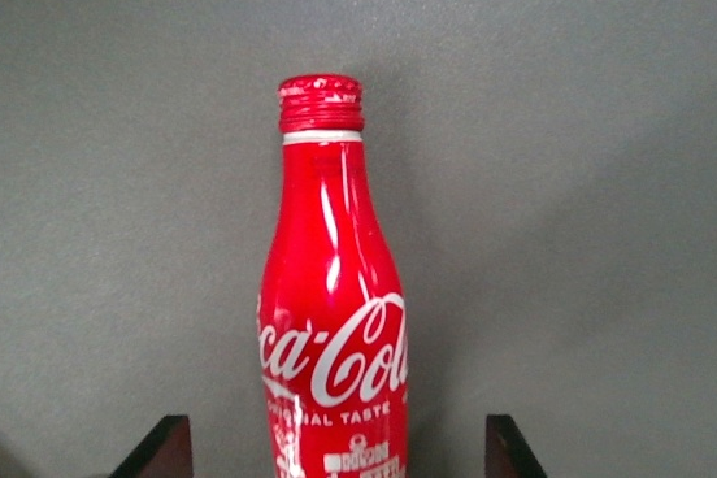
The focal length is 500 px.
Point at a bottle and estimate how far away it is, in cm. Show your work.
Position in the image: (334, 331)
Edges: (259, 322), (406, 317)
Span in the image = sqrt((406 - 259)^2 + (322 - 317)^2) = 147 px
Physical span ≈ 4.7 cm
Distance from the camera = focal length * physical span / span in the image = 500 * 4.7 / 147 = 16.0 cm
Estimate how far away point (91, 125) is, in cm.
19.2
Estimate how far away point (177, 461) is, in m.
0.130
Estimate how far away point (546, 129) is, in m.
0.193
